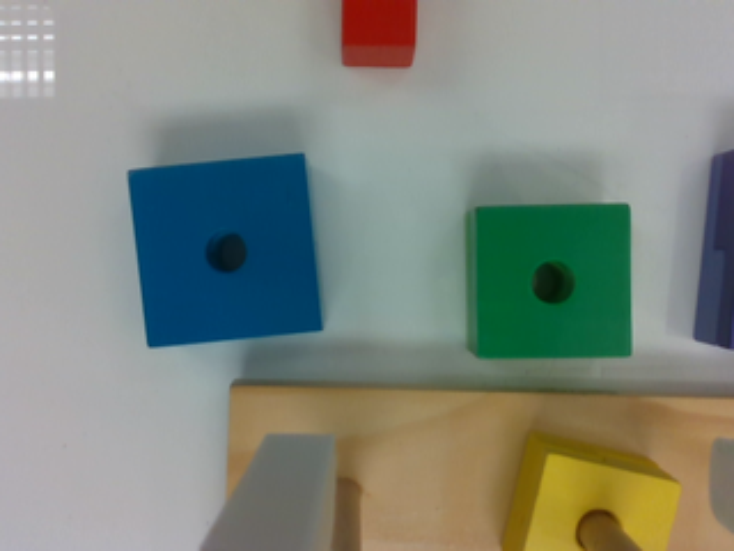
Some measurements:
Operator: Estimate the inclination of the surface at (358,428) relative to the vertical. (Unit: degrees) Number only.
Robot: 88
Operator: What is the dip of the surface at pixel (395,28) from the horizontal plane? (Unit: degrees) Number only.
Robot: 6
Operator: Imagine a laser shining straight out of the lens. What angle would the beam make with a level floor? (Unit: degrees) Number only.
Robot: 88
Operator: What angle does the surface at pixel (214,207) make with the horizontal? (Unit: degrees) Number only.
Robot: 1
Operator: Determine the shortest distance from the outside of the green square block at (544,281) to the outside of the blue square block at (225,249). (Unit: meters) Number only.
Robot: 0.060
